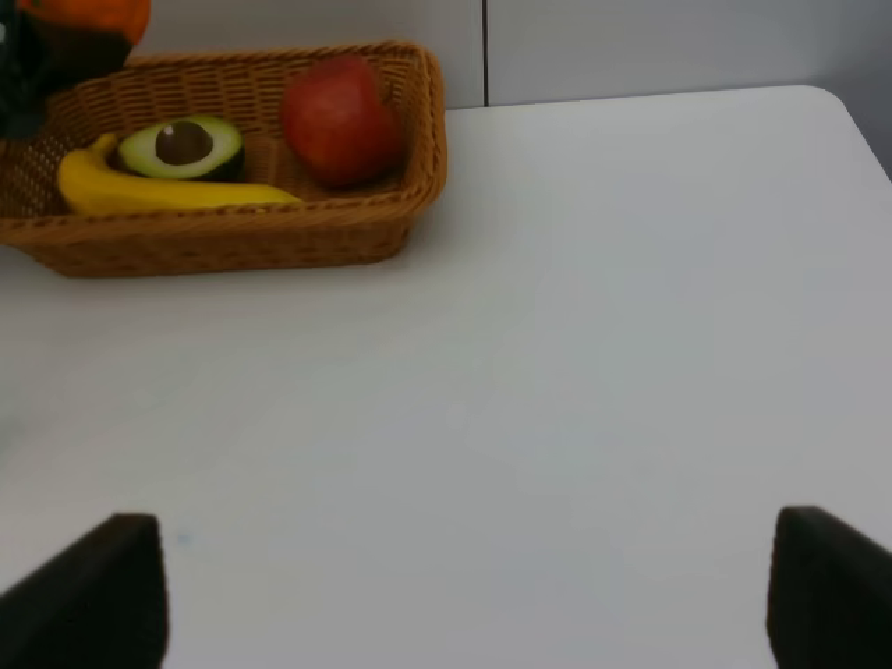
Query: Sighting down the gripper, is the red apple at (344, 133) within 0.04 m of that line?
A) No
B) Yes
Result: A
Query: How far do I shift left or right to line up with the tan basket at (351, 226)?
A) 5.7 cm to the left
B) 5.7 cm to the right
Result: A
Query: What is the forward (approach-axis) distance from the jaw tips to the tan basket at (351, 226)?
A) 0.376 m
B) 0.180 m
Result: A
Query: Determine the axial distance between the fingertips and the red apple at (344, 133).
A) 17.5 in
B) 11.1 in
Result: A
